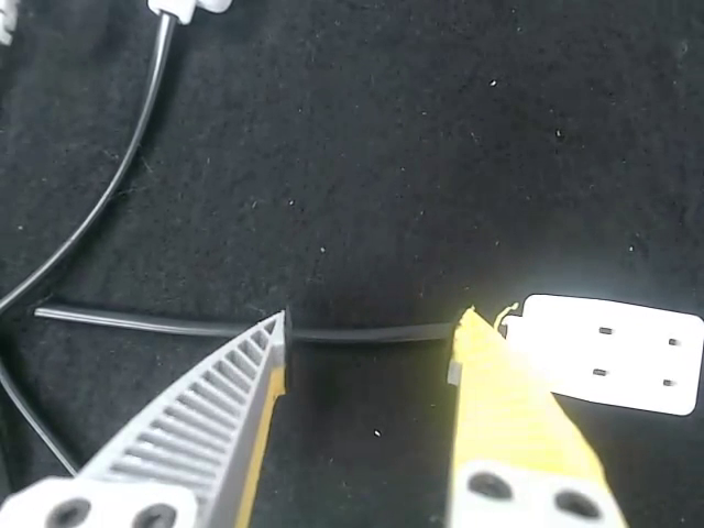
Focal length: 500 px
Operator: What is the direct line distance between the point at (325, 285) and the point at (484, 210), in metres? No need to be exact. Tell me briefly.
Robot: Roughly 0.06 m in a straight line.
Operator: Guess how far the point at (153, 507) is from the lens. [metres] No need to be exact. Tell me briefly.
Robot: 0.07 m or so.
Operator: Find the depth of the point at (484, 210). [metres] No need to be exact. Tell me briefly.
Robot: It's roughly 0.16 m from the lens.
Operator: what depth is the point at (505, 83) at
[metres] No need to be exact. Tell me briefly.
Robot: 0.17 m.
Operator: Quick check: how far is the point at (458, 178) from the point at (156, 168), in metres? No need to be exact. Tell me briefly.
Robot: 0.09 m
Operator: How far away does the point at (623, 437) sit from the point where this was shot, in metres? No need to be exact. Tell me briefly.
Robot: Maybe 0.16 m.
